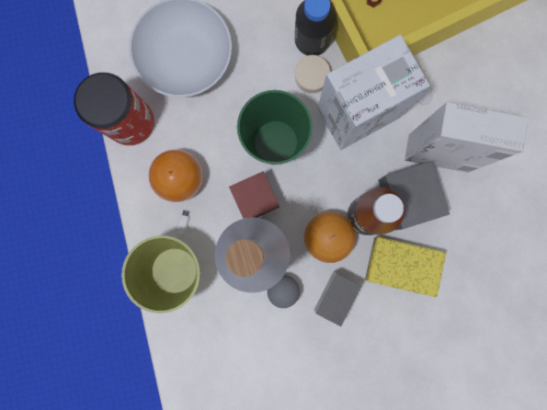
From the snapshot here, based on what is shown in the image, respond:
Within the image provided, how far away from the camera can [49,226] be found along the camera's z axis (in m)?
1.648

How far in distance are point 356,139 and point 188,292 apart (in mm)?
288

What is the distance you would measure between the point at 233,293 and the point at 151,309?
12.4cm

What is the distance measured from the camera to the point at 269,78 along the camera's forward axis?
773mm

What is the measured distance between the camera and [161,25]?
0.767 meters

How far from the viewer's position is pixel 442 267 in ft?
2.378

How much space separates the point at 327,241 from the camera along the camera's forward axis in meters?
0.696

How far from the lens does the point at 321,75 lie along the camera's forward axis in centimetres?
75.1

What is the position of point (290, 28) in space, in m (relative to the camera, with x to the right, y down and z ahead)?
(0.024, -0.244, 0.777)

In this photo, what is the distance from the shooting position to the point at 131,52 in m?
0.741

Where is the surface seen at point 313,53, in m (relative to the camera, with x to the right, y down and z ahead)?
(0.055, -0.205, 0.762)

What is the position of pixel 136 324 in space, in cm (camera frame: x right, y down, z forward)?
(-38.8, 33.8, 162.5)

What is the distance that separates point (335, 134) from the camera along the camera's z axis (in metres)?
0.742

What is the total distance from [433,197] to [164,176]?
1.104 feet

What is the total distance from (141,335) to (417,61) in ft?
3.853

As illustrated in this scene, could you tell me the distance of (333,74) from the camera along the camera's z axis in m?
0.606
